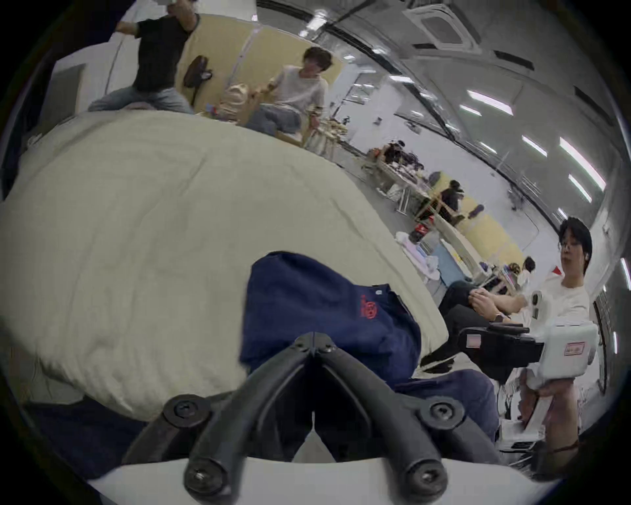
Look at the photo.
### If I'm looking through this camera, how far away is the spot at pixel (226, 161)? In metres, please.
~0.487 metres

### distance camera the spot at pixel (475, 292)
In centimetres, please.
~60.5 centimetres

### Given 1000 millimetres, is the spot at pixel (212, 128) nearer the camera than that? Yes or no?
yes

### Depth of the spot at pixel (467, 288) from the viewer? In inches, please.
~26.8 inches

